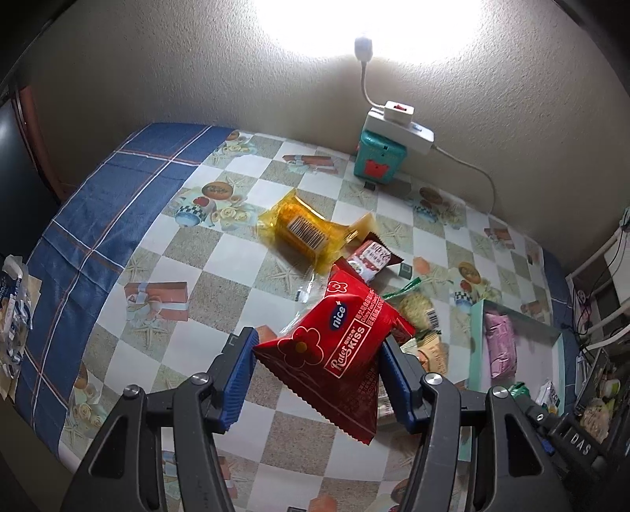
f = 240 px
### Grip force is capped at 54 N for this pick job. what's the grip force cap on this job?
54 N

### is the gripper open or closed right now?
It's open, with its jaws apart on either side of a packet.

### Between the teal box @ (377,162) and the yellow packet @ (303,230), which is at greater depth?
The teal box.

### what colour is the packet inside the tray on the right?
Pink

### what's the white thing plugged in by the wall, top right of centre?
It's a power strip with a plug adapter in it.

